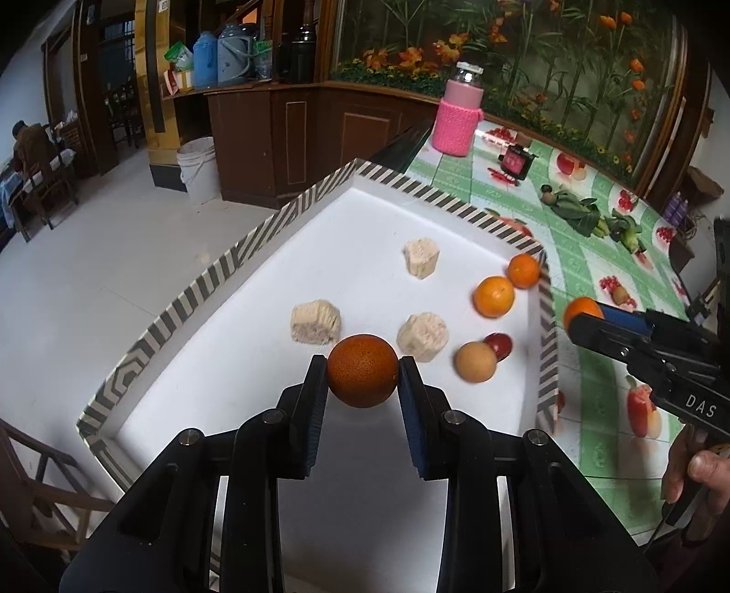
**Question:** If crop_x is updated from the pale cut chunk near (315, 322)'s center x to the orange near (492, 297)'s center x, does the crop move toward the left or right?
**Answer:** right

**Question:** If the pale cut chunk drifted to the right in the image and the orange near (492, 297) didn't move, would the two get closer horizontally?
**Answer:** yes

**Question:** To stretch a string straight from the camera to one object, which needs the shorter string, the rough brown fruit near (363, 363) or the pale cut chunk?
**Answer:** the rough brown fruit

